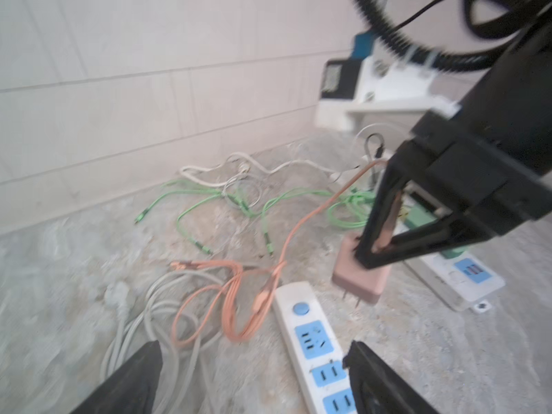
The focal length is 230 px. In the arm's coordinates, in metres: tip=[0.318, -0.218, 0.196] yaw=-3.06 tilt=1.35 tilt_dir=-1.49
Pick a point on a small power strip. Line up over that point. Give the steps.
Small power strip: pixel (314, 348)
Spot straight below the gripper: below the image
Error right in the image ≈ 0.067 m
Error up in the image ≈ 0.069 m
Image right, in the arm's axes = (cos(yaw), sin(yaw)) = (cos(-3.06), sin(-3.06)) = (-0.997, -0.082)
Image up, in the arm's axes = (-sin(yaw), cos(yaw)) = (0.082, -0.997)
Move = error right · image right + error up · image up = 0.067 · (-0.997, -0.082) + 0.069 · (0.082, -0.997) = (-0.061, -0.074) m
Target = tip + move = (0.318, -0.218) + (-0.061, -0.074) = (0.257, -0.292) m
Length of the move = √((-0.061)² + (-0.074)²) = 0.096 m
Lined up to begin with (within 0.02 m)? 0.096 ≥ 0.02, so no
